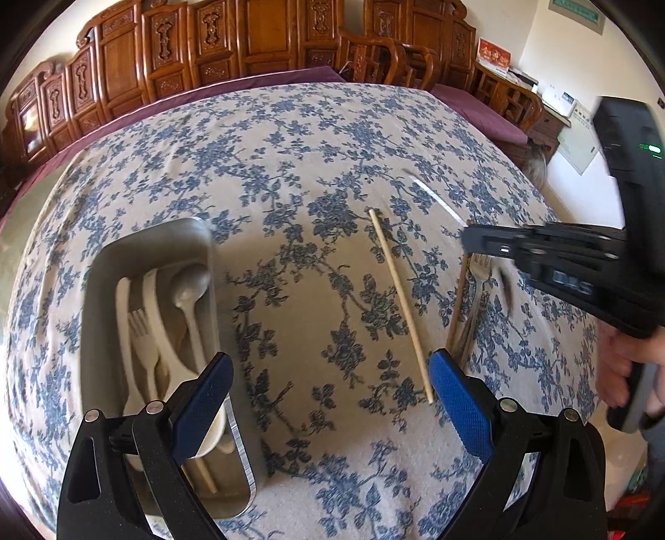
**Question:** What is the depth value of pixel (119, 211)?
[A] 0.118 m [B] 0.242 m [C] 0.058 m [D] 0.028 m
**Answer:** B

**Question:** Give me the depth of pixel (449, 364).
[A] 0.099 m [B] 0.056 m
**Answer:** A

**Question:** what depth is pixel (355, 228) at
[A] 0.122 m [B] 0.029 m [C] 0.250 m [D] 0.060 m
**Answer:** C

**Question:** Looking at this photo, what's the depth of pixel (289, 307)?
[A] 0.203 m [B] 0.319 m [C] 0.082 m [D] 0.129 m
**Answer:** A

